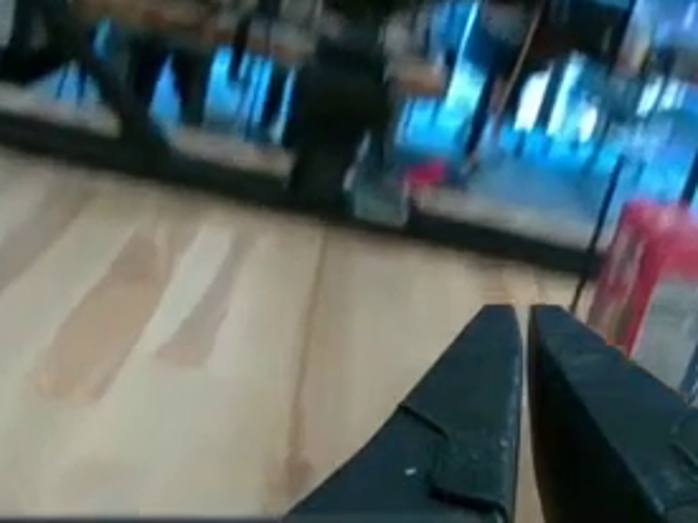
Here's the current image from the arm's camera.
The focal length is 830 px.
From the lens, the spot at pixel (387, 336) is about 531mm away.
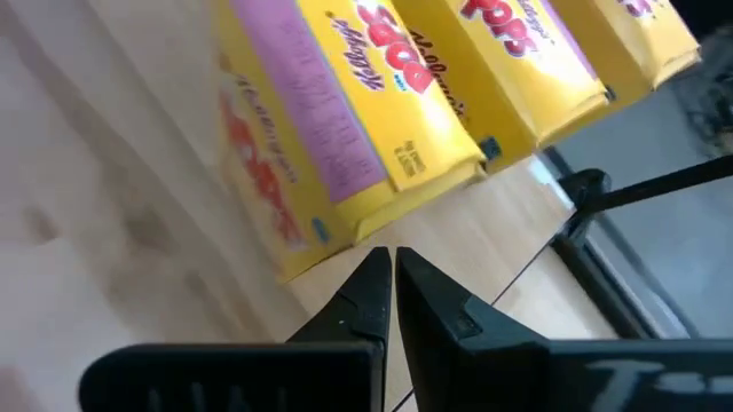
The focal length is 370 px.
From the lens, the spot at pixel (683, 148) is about 1880mm away.
